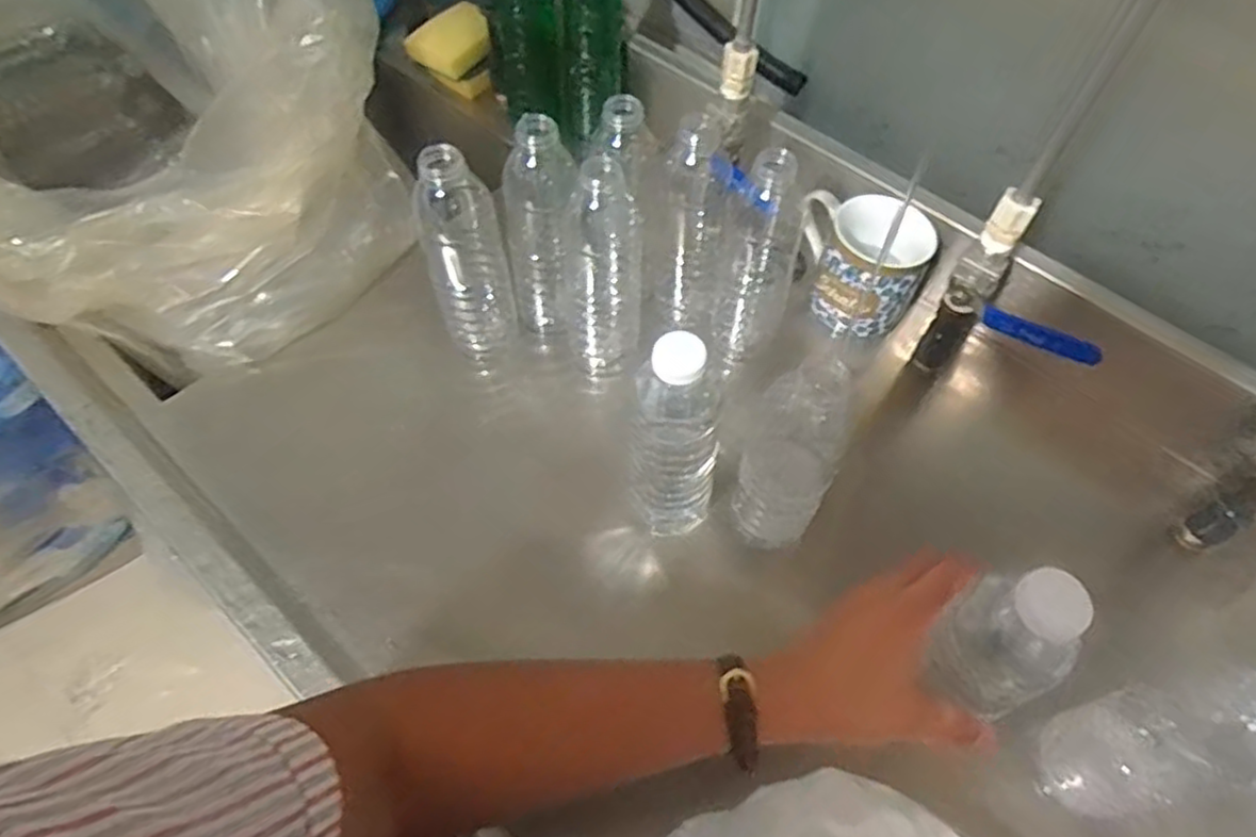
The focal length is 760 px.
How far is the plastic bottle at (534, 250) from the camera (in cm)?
62.2
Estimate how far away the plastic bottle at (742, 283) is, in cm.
62.8
